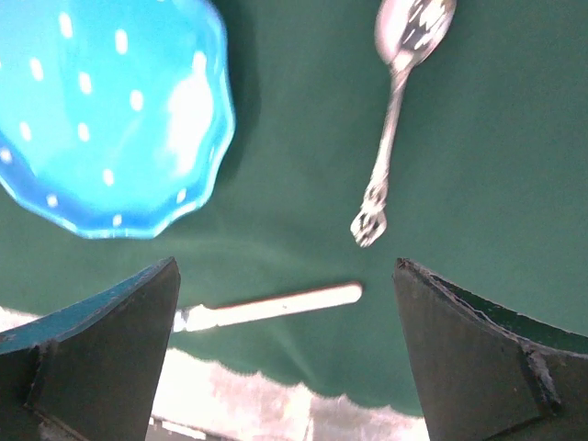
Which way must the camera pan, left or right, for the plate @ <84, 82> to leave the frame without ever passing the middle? right
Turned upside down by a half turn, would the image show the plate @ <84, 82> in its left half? no
